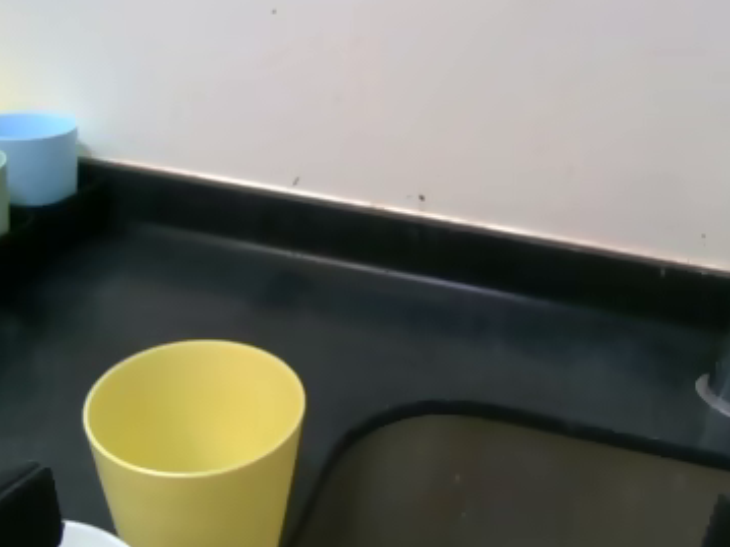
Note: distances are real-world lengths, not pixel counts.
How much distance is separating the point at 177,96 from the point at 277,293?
18.3 cm

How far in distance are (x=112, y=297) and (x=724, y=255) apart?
0.429 m

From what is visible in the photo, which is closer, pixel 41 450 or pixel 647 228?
pixel 41 450

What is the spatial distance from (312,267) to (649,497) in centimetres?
27.7

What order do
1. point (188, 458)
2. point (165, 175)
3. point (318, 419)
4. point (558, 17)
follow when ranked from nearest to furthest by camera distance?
point (188, 458), point (318, 419), point (558, 17), point (165, 175)

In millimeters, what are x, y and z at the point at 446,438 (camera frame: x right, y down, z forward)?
(44, 90, 361)

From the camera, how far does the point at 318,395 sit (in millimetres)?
370

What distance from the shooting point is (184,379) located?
0.268m

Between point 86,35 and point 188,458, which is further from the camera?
point 86,35

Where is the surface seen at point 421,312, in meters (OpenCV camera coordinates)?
(0.040, 0.027, 0.459)

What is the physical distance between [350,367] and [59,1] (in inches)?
14.43

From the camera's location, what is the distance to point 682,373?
16.39 inches

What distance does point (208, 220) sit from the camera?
540 mm

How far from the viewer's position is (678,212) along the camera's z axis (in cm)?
46.9

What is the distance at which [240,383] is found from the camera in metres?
0.271

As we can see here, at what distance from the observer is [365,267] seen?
51.1 centimetres

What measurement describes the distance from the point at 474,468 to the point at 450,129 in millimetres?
247

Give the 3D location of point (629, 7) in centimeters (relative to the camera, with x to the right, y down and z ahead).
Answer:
(17.1, -17.2, 42.5)

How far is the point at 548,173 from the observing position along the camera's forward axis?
48.0cm

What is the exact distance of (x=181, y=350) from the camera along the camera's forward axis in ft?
0.867

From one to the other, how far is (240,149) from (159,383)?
30.2 cm

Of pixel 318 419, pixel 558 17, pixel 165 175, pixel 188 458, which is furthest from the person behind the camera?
pixel 165 175

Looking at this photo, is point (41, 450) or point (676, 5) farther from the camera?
point (676, 5)
